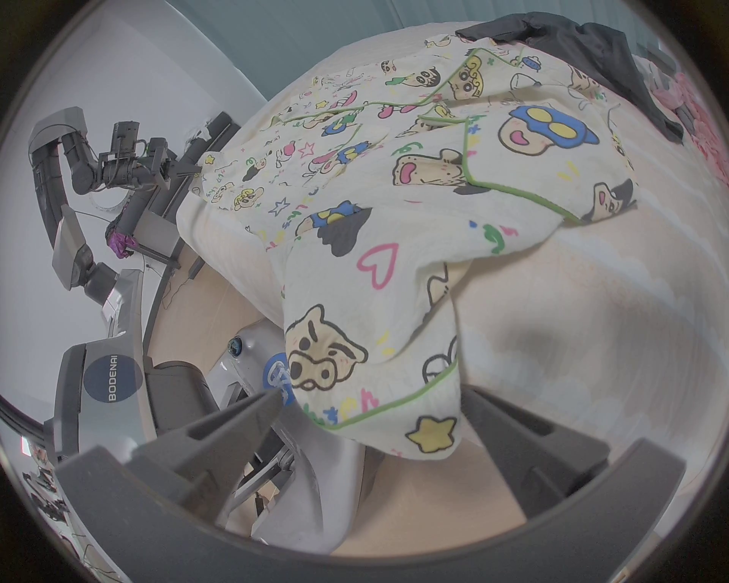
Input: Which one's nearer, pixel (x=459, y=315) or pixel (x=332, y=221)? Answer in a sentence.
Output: Measured from the camera, the closer of pixel (x=459, y=315) and pixel (x=332, y=221) is pixel (x=459, y=315).
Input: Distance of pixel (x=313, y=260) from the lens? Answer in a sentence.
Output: The distance between the lens and pixel (x=313, y=260) is 11.1 cm.
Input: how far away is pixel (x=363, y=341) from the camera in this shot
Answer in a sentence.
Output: The distance between the lens and pixel (x=363, y=341) is 8.4 cm.
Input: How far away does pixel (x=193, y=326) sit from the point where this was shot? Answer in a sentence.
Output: From the look of it, pixel (x=193, y=326) is 104.7 cm from the camera.
